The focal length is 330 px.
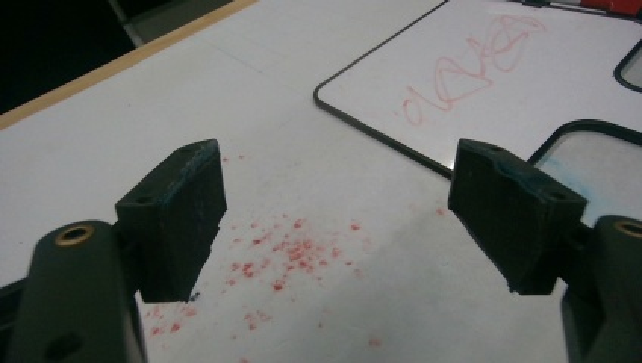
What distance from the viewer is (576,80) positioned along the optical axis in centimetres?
21.2

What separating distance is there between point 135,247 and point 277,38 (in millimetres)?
316

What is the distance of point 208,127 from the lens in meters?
0.27

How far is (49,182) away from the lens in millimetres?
259

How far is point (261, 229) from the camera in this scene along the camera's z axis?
0.622ft

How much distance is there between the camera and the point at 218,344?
15.2 cm

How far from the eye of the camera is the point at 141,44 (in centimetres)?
144.8

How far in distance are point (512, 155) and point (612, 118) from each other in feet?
0.49

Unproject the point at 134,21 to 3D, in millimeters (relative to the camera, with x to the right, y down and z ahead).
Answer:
(-803, -687, 1398)

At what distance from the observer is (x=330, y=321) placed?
149 millimetres

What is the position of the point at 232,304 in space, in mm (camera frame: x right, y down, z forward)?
(-44, 61, 163)

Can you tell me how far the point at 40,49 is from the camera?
49.81 inches

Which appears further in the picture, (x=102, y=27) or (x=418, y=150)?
(x=102, y=27)

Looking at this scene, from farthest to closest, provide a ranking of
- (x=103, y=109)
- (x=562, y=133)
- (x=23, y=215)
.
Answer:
(x=103, y=109), (x=23, y=215), (x=562, y=133)

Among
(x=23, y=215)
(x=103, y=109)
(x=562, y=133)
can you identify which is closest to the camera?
(x=562, y=133)

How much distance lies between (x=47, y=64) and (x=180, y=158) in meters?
1.66

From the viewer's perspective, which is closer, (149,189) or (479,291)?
(149,189)

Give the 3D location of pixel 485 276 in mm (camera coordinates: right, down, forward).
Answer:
(75, 43, 149)

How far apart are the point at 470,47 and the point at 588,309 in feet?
0.80

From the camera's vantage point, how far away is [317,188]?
20.1 centimetres

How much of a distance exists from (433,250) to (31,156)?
0.34 m

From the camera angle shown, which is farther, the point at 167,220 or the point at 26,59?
the point at 26,59

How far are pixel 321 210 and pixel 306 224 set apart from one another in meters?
0.01
